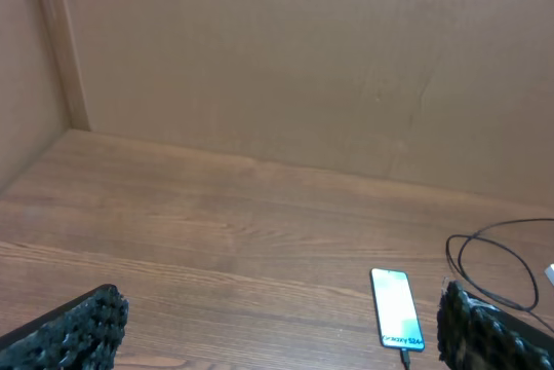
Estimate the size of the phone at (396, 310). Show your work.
Physical size ~ 15.2 cm
Opposite edges: (389, 271), (404, 349)
Size in pixels = sqrt((404 - 389)**2 + (349 - 271)**2) = 79 px
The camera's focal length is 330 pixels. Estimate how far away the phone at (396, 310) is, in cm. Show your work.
Depth = focal length * physical size / size in pixels = 330 * 15.2 / 79 = 63.5 cm
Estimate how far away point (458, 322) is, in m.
0.089
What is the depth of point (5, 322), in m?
0.502
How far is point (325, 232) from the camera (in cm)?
74.6
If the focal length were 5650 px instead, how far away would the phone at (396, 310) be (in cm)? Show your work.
Depth = focal length * physical size / size in pixels = 5650 * 15.2 / 79 = 1087.1 cm
